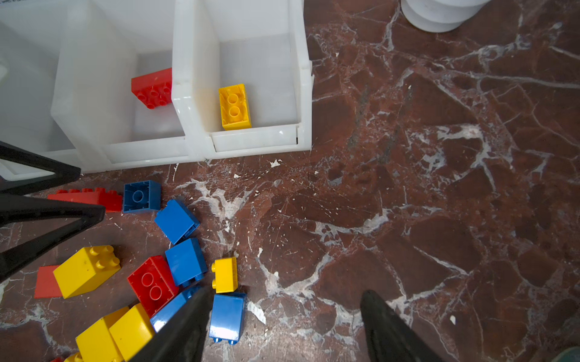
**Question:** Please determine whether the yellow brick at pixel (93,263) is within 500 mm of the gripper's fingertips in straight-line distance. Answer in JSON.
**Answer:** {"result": true}

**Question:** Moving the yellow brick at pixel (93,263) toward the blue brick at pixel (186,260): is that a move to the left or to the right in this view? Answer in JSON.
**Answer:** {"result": "right"}

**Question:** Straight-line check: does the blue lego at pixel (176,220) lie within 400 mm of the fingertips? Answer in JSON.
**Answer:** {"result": true}

